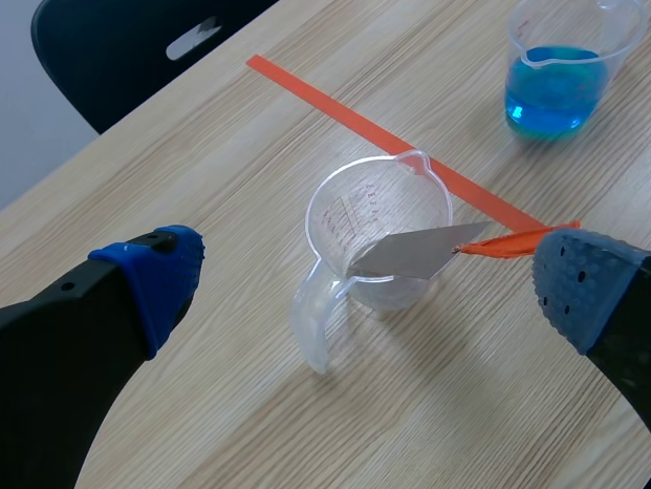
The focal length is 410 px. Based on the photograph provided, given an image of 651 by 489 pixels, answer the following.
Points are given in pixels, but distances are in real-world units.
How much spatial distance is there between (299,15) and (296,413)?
49.3 cm

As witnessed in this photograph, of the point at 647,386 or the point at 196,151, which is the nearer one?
the point at 647,386

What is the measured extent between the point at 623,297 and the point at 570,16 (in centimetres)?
36.7

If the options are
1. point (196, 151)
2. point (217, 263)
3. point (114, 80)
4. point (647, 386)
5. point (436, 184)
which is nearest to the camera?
point (647, 386)

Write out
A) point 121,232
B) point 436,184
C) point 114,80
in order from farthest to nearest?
point 114,80 → point 121,232 → point 436,184

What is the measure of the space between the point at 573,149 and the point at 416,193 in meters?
0.176

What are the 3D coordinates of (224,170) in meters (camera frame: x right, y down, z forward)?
(-0.105, -0.077, 0.434)

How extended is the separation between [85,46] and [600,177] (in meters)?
0.659

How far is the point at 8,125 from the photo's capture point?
3.023 ft

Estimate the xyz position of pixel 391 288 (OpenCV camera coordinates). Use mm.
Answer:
(41, 27, 254)

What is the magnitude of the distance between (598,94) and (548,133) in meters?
0.047

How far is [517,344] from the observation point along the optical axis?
28.7 centimetres

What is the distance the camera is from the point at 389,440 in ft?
0.901

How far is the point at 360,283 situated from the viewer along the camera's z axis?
0.250 metres

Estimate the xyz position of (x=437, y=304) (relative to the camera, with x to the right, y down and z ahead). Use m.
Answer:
(0.086, 0.046, 0.314)

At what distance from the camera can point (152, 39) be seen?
64.6 centimetres

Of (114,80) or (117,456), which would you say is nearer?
(117,456)

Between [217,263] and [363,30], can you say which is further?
[363,30]

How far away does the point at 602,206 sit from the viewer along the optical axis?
1.063ft

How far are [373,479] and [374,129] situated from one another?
1.014 ft

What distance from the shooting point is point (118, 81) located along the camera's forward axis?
629mm

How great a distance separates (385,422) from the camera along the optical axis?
0.921ft

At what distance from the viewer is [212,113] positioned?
1.585ft
